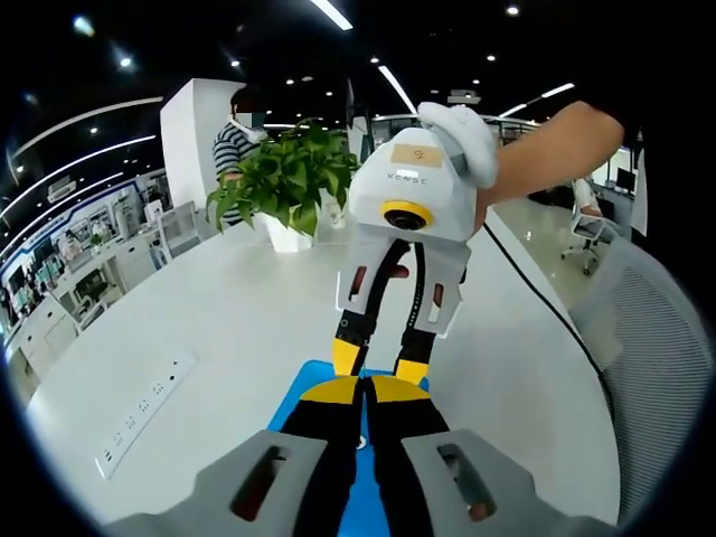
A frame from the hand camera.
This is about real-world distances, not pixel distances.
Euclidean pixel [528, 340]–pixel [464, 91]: 599.8cm.
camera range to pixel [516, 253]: 48.9cm.
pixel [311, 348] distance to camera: 30.7cm.
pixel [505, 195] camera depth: 18.7cm.
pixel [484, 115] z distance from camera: 432.3cm.
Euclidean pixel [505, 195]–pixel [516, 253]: 38.6cm.
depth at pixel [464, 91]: 394.4cm.
